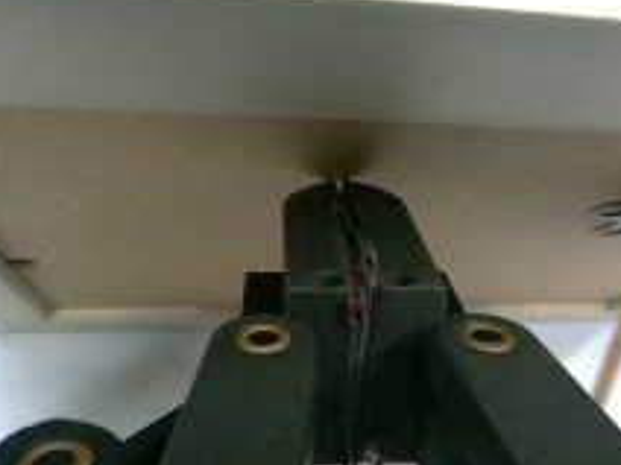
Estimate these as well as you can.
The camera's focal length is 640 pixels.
Q: Is pixel [320, 59] in front of the brown back board @ [142, 209], as seen from the camera? Write 1 for yes and 0 for no.
A: 1
Q: Can you measure pixel [147, 285] to pixel [218, 182] (metres)?
A: 0.100
